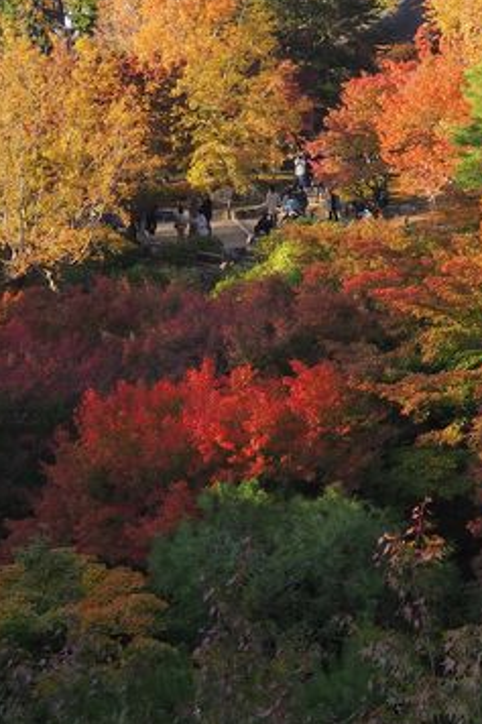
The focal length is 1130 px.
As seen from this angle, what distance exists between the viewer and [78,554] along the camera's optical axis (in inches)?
382

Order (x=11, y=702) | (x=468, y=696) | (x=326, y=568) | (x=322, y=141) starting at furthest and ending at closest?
(x=322, y=141) > (x=326, y=568) > (x=11, y=702) > (x=468, y=696)

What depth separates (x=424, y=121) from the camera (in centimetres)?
2132

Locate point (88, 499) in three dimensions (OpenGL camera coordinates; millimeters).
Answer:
(-1341, -1208, -10274)

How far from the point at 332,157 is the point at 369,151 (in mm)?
1428

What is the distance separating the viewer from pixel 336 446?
422 inches

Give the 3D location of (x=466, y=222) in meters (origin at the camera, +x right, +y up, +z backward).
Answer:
(2.45, 1.51, -12.11)

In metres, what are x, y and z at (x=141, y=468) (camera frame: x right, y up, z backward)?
(-0.89, -0.95, -10.36)

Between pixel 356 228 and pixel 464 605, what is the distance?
772cm

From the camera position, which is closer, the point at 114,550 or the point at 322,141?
the point at 114,550

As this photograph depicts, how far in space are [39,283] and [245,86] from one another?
9.51 m

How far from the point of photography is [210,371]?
1112cm

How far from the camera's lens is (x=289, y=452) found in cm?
1039

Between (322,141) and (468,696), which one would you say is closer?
(468,696)

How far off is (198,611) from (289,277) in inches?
356

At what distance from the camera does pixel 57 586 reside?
29.7ft

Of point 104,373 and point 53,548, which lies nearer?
point 53,548

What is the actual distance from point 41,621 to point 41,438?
4.05 meters

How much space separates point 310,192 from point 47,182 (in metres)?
15.5

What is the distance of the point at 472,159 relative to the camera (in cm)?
1331

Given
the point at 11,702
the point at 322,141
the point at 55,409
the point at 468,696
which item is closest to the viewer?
the point at 468,696

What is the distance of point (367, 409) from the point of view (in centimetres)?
1098

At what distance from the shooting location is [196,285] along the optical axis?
843 inches
